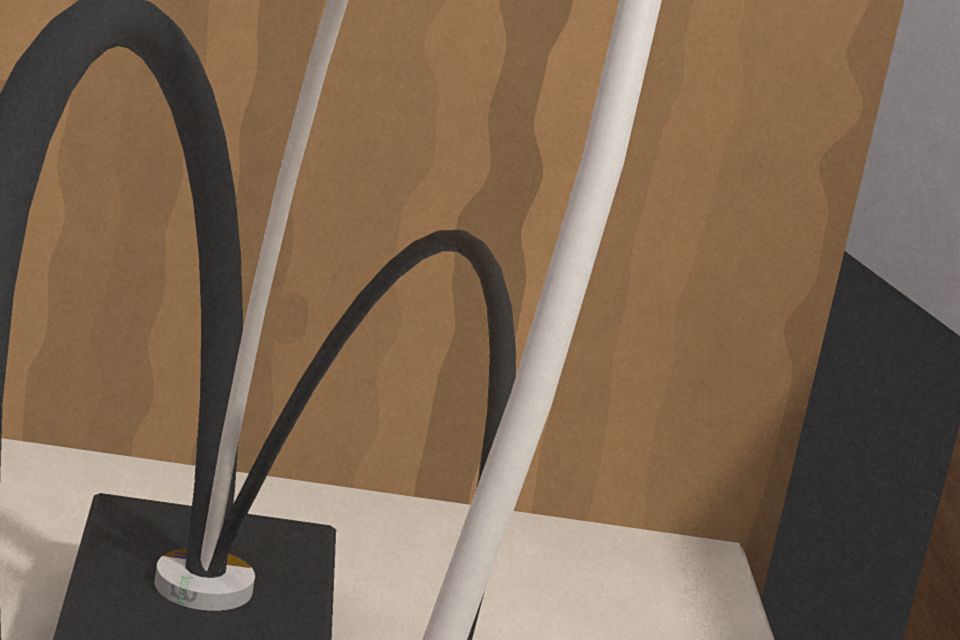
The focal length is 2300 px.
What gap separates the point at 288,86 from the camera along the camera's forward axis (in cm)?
71.7

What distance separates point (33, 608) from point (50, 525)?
54 mm

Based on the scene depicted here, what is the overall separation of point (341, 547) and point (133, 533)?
0.309 ft

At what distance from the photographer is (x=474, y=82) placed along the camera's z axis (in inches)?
28.29

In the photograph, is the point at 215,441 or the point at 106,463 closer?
the point at 215,441

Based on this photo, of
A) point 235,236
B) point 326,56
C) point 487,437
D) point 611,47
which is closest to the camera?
point 611,47

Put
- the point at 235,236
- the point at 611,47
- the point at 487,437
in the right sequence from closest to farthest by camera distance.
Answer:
the point at 611,47 → the point at 487,437 → the point at 235,236

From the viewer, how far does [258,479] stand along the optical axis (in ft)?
1.954

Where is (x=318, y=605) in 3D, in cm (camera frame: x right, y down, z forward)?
(-4.4, 7.7, 62.3)

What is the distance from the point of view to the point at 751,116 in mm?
726

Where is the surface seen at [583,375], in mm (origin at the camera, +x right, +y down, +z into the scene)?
(34, 18, 754)

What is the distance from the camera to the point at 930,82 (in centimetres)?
374.7

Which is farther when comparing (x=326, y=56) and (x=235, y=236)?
(x=235, y=236)

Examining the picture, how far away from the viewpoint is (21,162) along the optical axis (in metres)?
0.380

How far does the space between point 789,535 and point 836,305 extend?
3.154 feet

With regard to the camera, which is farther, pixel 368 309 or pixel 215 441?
pixel 215 441

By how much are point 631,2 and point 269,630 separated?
38.4cm

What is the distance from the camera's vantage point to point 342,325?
0.547 meters

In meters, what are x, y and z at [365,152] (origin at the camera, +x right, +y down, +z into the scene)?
(-0.036, -0.053, 0.725)

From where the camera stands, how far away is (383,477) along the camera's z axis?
0.764 m

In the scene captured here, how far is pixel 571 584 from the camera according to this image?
0.724 m

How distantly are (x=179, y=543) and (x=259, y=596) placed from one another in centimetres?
3.5

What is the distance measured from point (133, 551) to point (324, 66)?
0.585 feet
